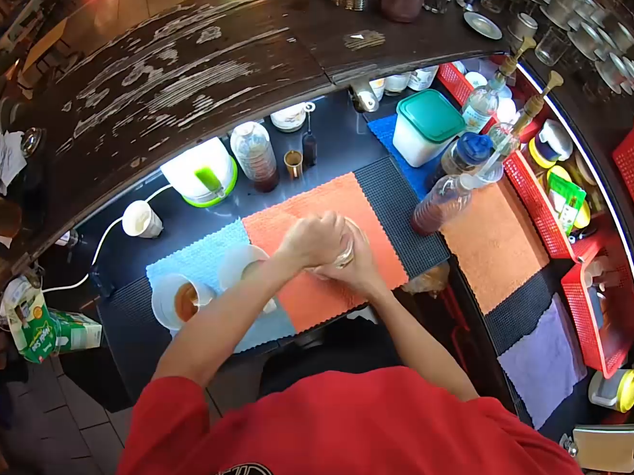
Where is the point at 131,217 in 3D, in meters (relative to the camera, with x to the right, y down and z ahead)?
(-0.456, -0.054, 0.621)

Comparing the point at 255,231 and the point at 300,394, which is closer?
the point at 300,394

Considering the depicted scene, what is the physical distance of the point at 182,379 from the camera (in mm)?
267

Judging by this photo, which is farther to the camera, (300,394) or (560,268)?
(560,268)

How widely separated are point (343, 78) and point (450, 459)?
496 millimetres

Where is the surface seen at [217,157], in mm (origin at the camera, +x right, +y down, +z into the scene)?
(-224, -182, 626)

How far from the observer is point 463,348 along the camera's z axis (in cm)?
117.2

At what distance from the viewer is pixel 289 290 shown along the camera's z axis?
0.63 meters

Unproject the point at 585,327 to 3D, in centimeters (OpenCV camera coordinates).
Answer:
(77.6, 25.0, 55.1)

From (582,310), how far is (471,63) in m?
0.83

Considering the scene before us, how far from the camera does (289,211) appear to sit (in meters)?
0.69

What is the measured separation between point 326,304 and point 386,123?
498 mm

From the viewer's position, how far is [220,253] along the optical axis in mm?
639

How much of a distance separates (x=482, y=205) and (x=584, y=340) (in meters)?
0.55

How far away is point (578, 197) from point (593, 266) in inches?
10.87

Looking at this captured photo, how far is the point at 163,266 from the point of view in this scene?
645 millimetres

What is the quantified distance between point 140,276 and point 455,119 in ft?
2.80

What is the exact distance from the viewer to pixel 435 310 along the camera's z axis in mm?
1325

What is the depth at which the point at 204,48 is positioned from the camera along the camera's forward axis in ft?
1.40

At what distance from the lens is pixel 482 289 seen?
64.7 cm
